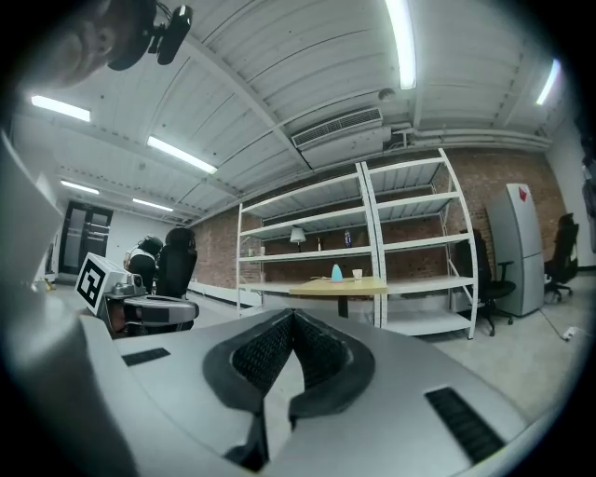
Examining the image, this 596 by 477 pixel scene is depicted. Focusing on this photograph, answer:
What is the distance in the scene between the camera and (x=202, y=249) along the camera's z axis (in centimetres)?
407.3

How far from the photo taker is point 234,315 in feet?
8.172

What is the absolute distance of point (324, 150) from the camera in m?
1.900

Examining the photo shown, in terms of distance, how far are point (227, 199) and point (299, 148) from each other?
274.6cm

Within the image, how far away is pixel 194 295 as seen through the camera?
12.171ft

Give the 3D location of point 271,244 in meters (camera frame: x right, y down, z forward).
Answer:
(-0.450, 0.100, 2.691)

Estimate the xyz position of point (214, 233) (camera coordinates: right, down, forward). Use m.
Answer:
(-2.363, -0.178, 3.826)

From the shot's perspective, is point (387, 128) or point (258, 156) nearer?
point (387, 128)

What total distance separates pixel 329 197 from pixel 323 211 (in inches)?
12.12

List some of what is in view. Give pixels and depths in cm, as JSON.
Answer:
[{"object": "cup", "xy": [357, 275], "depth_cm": 97.4}, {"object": "blue vessel", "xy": [337, 273], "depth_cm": 101.7}]

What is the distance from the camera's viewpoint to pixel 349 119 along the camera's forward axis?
1430 millimetres

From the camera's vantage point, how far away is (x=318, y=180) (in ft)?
8.047

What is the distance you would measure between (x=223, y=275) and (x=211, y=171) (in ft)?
7.994

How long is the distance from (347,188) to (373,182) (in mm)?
349

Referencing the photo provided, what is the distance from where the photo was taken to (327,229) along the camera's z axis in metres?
2.143

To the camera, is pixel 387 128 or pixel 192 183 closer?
pixel 387 128

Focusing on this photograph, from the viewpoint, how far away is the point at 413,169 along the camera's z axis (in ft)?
3.953

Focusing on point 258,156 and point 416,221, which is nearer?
point 416,221
